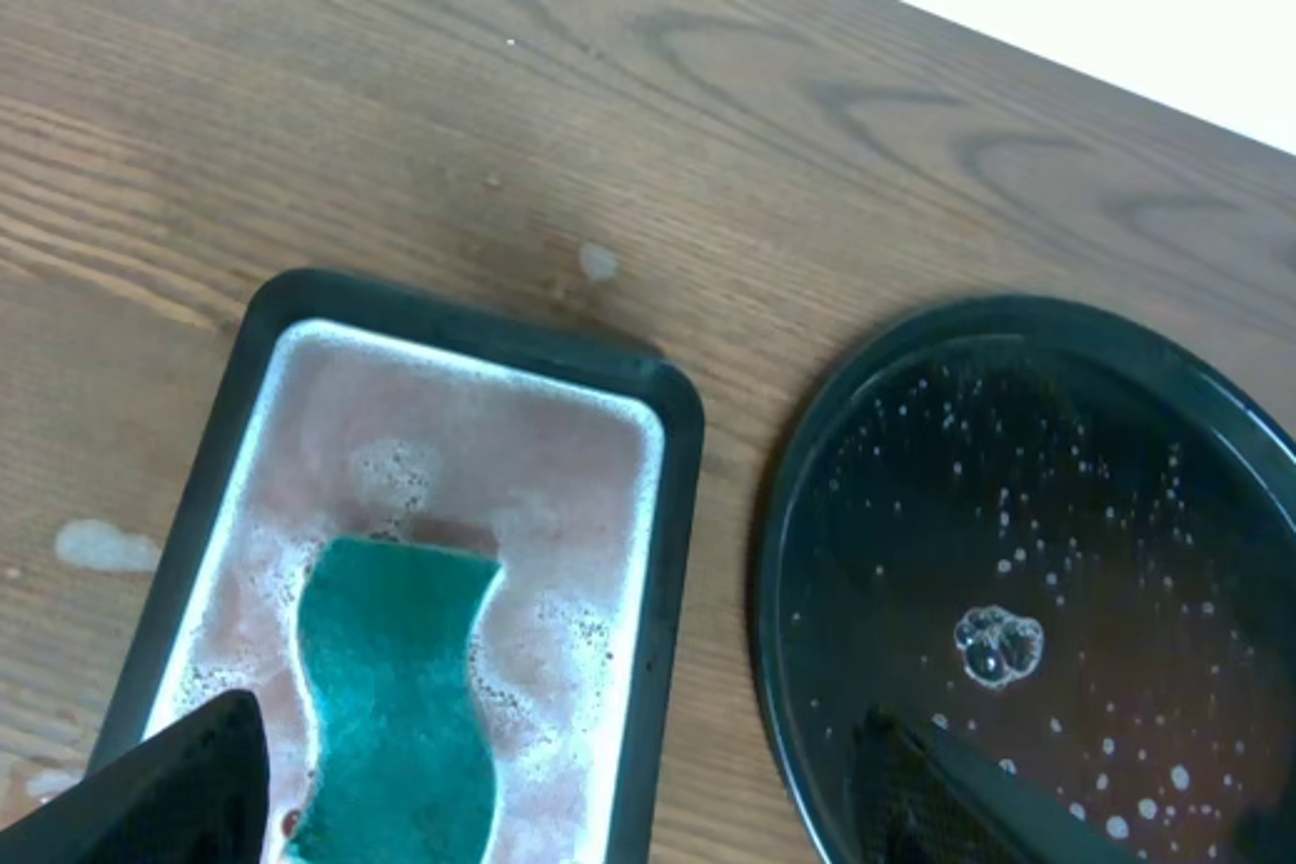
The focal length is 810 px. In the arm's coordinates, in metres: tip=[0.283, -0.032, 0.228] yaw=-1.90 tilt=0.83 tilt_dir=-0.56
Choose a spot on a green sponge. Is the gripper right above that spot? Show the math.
Green sponge: at (400, 712)
Where the gripper would land: (413, 738)
Error right in the picture ~ -0.005 m
Error up in the picture ~ 0.009 m
Picture right, in the arm's axes = (cos(yaw), sin(yaw)) = (cos(-1.90), sin(-1.90)) = (-0.323, -0.946)
Picture up, in the arm's axes = (-sin(yaw), cos(yaw)) = (0.946, -0.323)
Move = error right * picture right + error up * picture up = -0.005 * (-0.323, -0.946) + 0.009 * (0.946, -0.323) = (0.010, 0.002) m
Goal = tip + move = (0.283, -0.032) + (0.010, 0.002) = (0.293, -0.030) m
Length of the move = sqrt(0.010**2 + 0.002**2) = 0.010 m
Lined up (within 0.02 m)? 0.010 < 0.02, so yes
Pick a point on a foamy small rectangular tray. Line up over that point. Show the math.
Foamy small rectangular tray: at (483, 320)
Where the gripper would land: (413, 738)
Error right in the picture ~ 0.018 m
Error up in the picture ~ 0.167 m
Picture right, in the arm's axes = (cos(yaw), sin(yaw)) = (cos(-1.90), sin(-1.90)) = (-0.323, -0.946)
Picture up, in the arm's axes = (-sin(yaw), cos(yaw)) = (0.946, -0.323)
Move = error right * picture right + error up * picture up = 0.018 * (-0.323, -0.946) + 0.167 * (0.946, -0.323) = (0.152, -0.071) m
Goal = tip + move = (0.283, -0.032) + (0.152, -0.071) = (0.435, -0.103) m
Length of the move = sqrt(0.152**2 + (-0.071)**2) = 0.168 m
Lined up to begin with (within 0.02 m)? 0.168 >= 0.02, so no
